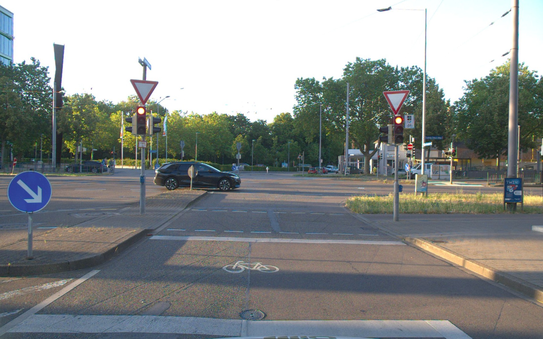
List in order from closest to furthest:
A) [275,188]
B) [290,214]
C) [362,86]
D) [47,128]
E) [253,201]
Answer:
[290,214], [253,201], [275,188], [362,86], [47,128]

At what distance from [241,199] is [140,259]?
13.3 m

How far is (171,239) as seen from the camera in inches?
385

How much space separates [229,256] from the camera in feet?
26.4

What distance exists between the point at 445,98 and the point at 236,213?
52.6 m

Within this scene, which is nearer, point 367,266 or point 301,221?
point 367,266

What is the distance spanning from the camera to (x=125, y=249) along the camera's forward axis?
27.4ft

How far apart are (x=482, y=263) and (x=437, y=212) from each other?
9.63 m

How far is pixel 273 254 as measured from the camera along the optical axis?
8354mm

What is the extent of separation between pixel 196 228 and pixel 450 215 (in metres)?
9.04

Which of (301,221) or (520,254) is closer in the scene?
(520,254)

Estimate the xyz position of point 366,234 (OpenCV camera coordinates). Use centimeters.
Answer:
(226, 160, 1133)

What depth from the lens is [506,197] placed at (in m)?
17.0

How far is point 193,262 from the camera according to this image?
750 centimetres

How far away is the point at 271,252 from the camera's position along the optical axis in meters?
8.58

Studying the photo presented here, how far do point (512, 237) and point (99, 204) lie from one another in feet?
46.9

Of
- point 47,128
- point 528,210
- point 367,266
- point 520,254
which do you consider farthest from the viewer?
point 47,128

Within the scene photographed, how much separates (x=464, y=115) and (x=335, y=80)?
69.2 ft

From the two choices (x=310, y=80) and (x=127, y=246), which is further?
(x=310, y=80)

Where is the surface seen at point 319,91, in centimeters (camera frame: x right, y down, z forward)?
(628, -1042, 6634)

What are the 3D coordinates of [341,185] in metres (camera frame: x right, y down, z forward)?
(4.68, 1.30, 32.51)

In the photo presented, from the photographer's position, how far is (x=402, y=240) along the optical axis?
10324 mm

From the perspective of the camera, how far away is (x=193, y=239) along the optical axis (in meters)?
9.88
